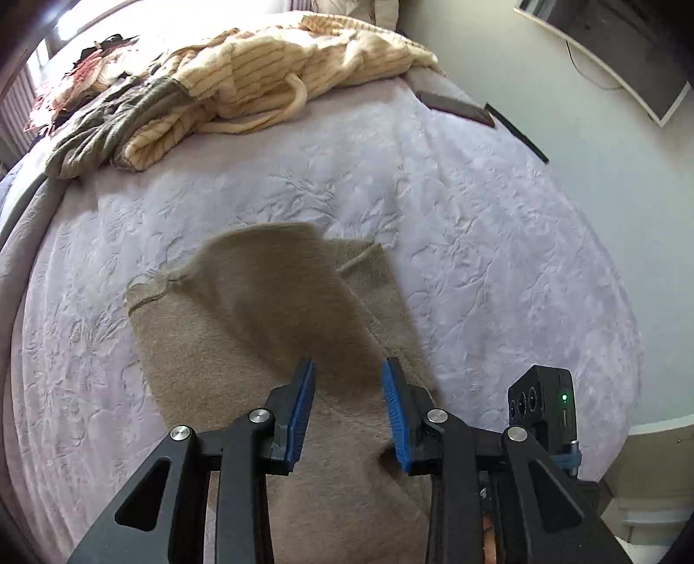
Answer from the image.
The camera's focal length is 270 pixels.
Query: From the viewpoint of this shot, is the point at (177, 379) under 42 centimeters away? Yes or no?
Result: yes
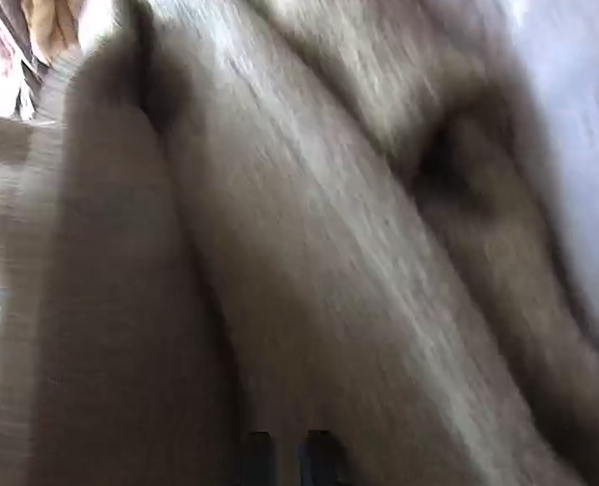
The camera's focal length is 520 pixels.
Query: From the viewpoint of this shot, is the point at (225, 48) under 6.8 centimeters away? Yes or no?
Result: no
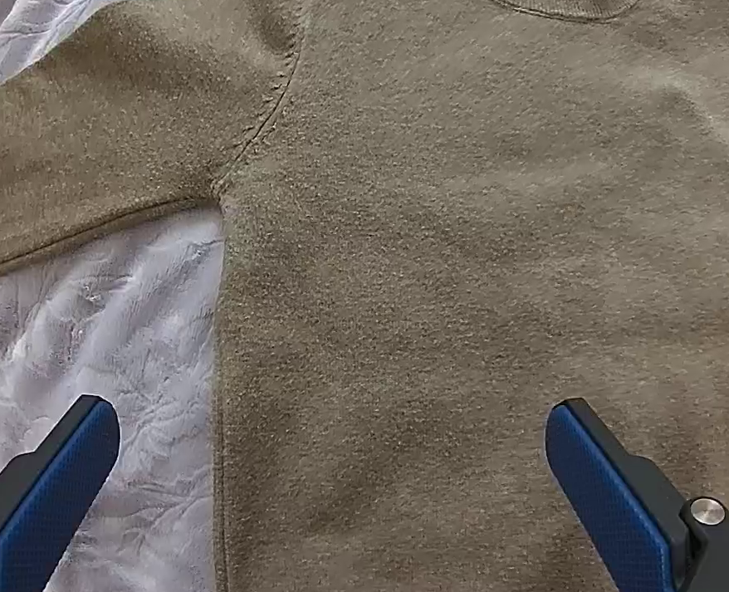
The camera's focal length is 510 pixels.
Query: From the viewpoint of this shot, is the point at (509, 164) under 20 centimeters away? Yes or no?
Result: no
